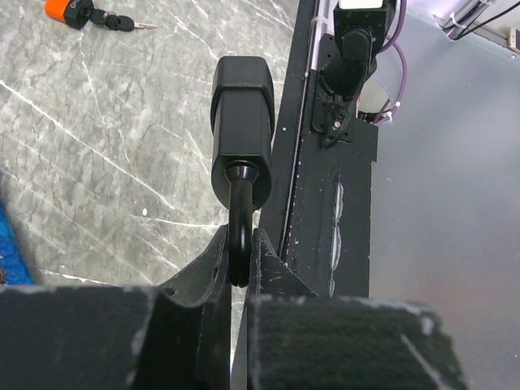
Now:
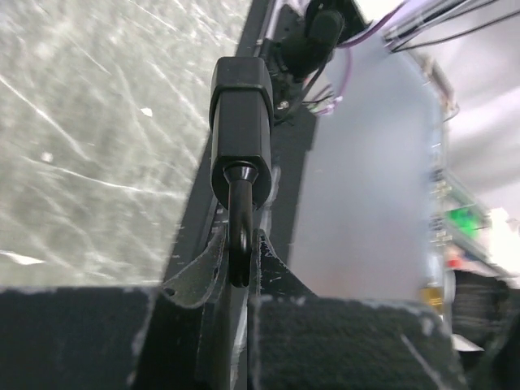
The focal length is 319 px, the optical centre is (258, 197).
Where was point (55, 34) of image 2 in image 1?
[140, 120]
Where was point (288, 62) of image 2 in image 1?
[333, 85]
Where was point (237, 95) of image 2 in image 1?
moved
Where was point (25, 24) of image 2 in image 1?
[120, 119]
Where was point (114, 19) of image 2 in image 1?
[179, 96]
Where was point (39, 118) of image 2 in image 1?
[137, 183]
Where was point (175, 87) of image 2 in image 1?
hidden
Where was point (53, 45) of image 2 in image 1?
[140, 128]
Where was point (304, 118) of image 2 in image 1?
[361, 132]
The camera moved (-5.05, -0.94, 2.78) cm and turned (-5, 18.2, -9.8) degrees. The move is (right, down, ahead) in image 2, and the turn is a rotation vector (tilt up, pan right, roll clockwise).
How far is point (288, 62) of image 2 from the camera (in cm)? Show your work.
Same point in image 1: (333, 85)
Lens distortion: small
Without the rotation = (333, 85) rotated by (5, -18.2, 9.8) degrees = (252, 63)
Disparity in x = 252 - 288 = -36 px
Pixels from centre = 252 - 258 = -6 px
Depth = (focal length · move right - pixels from centre · move ahead) / disparity = (319 · (-5.05) - (-6) · 2.78) / (-36) = (-1610.95 - (-16.68)) / (-36) = -1594.27 / (-36) = 44.3 cm
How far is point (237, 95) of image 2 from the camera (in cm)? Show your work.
Same point in image 1: it moved, so can't triangulate
Depth ≈ 12.2 cm
